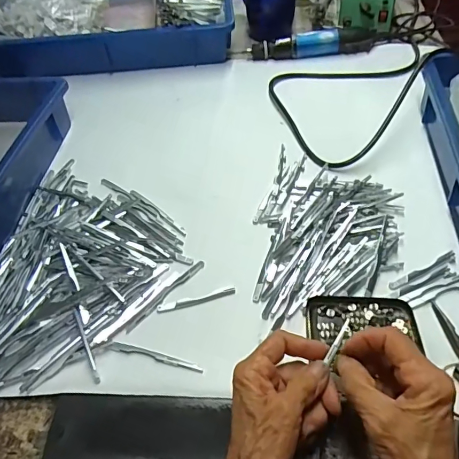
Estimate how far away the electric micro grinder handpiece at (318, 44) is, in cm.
70.4
